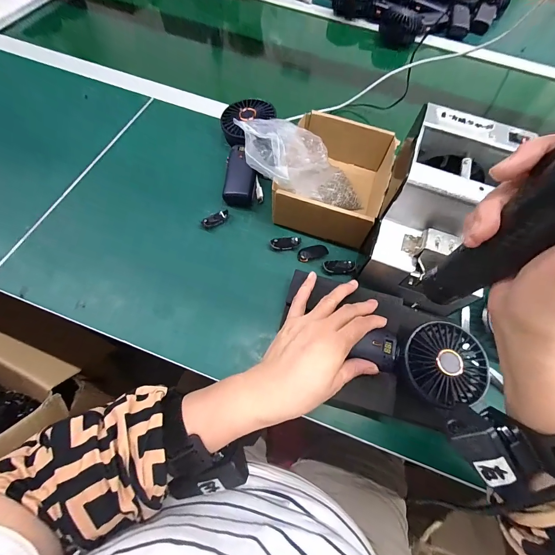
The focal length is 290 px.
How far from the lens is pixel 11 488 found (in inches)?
8.79

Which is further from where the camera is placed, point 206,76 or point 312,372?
point 206,76

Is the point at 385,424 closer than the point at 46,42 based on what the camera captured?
Yes

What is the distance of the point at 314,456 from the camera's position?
531 mm

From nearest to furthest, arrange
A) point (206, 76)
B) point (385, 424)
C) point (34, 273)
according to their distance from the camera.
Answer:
point (385, 424)
point (34, 273)
point (206, 76)

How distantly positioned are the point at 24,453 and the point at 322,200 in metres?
0.42

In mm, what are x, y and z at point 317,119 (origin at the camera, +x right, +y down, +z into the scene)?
(59, -236, 439)

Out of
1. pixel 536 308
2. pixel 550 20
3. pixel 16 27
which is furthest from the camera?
pixel 550 20

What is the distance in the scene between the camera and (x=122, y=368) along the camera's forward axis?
755mm

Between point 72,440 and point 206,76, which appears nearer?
point 72,440

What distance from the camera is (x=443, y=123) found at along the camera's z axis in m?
0.32

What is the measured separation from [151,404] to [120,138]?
0.45 metres

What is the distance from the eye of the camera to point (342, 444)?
0.53 m

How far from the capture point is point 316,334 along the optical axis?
288 millimetres

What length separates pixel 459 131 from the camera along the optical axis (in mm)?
316

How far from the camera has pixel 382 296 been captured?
35.7cm

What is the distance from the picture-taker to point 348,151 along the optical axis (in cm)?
46.0

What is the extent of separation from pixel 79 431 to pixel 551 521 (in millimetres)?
361

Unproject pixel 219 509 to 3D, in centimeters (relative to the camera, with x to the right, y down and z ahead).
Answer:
(-5.3, 21.4, 27.0)

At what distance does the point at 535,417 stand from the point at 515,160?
16.5 cm

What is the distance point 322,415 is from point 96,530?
0.22m

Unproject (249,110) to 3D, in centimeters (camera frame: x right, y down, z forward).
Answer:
(-4.3, -25.8, 45.1)

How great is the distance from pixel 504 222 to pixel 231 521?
311 mm
